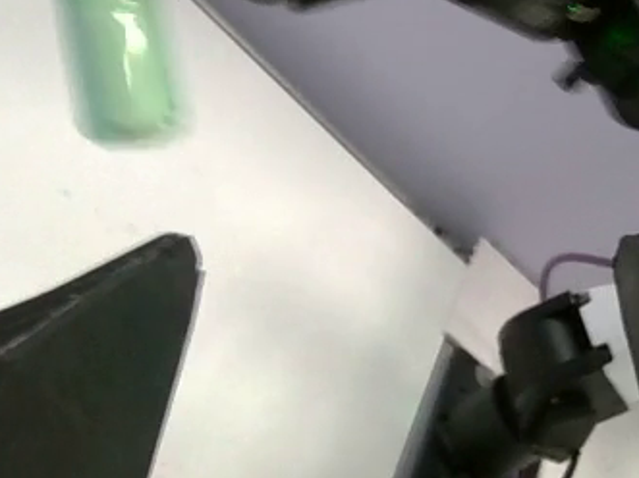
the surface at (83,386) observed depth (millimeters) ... 112
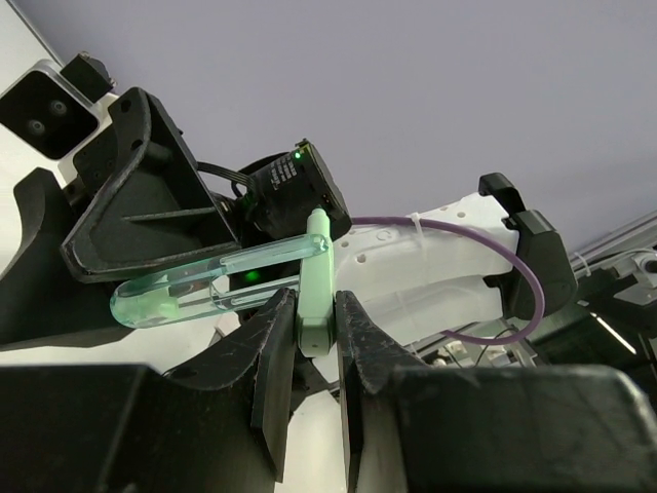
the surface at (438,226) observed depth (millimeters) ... 330
